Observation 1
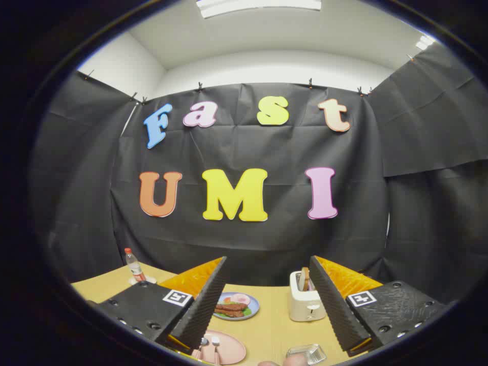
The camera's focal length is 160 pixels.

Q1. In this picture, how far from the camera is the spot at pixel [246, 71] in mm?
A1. 1182

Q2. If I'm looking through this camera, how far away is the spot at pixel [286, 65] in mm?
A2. 1122

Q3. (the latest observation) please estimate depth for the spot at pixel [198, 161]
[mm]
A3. 885

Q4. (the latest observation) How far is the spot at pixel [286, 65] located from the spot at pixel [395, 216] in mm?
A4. 1647

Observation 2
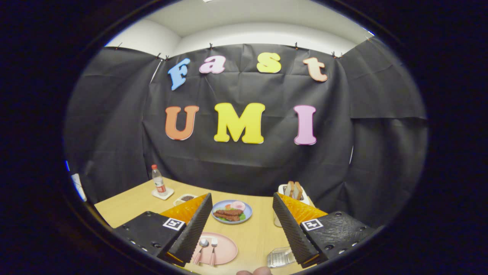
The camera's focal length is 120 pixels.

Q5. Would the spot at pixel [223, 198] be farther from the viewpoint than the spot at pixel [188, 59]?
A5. No.

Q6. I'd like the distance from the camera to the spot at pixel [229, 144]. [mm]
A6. 811

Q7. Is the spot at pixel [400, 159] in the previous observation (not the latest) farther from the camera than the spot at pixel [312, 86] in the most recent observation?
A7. No.

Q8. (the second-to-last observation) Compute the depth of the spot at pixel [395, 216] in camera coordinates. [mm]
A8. 536

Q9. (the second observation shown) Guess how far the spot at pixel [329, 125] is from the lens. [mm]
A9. 713

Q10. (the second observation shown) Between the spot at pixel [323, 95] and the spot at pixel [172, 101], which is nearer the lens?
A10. spot at pixel [323, 95]

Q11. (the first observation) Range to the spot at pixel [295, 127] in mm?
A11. 831

